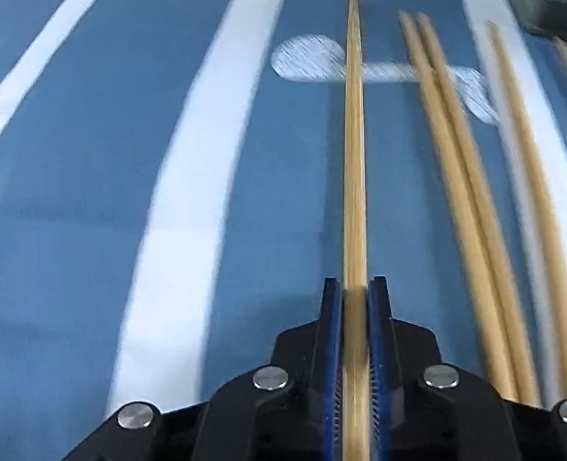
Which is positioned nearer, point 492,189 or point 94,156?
point 492,189

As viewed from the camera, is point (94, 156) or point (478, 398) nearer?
point (478, 398)

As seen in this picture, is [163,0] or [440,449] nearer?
[440,449]

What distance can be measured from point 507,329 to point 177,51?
18.7cm

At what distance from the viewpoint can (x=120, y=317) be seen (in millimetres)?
134

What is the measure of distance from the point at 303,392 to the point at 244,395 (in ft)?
0.036

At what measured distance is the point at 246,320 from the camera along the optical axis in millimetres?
131

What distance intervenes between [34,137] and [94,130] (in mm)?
35

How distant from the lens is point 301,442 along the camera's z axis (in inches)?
2.63

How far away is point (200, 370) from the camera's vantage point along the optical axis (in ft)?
0.407

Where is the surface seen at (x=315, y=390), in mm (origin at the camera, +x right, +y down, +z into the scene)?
(5, 29, 76)

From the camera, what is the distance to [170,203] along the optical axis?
6.08 inches

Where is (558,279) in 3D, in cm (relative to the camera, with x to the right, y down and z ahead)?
(8.9, 1.8, 12.3)

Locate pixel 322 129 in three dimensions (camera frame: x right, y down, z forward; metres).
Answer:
(0.015, -0.039, 0.165)

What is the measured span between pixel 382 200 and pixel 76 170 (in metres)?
0.123

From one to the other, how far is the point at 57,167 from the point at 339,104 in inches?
4.86

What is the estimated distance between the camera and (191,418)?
77mm

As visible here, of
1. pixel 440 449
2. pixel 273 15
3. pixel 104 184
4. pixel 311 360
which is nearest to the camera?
pixel 440 449

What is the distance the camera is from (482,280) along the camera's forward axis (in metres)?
0.125

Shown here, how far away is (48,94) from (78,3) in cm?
9.2

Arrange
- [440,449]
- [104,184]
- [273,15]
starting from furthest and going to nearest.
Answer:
[273,15] > [104,184] > [440,449]

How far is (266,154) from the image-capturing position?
0.530 feet

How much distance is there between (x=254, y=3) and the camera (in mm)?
215
